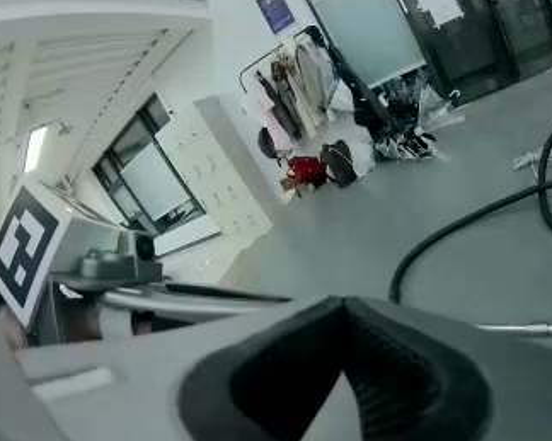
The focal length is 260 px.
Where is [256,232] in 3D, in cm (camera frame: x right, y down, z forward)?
(-26.2, 16.0, 352.3)

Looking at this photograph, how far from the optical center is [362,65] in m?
2.494

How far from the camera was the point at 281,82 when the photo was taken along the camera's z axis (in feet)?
7.792

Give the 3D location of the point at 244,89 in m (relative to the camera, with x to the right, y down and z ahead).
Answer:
(-0.408, -1.444, 2.696)

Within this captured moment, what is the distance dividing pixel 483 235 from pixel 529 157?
0.647 meters

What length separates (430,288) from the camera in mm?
968

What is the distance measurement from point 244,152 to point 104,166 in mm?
4116

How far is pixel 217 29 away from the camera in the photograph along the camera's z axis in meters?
2.583

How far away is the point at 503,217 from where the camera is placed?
91.8cm

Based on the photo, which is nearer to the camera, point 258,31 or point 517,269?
point 517,269

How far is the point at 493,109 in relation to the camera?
1717 millimetres

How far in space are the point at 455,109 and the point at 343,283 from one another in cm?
242.5

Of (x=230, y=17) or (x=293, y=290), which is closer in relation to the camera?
(x=293, y=290)

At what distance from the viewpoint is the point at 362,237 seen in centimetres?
160.2

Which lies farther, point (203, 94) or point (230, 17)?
point (203, 94)

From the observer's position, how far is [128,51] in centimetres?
276.6

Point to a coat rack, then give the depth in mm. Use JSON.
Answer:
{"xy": [290, 85], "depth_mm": 2326}

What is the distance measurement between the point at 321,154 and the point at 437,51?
177.8cm
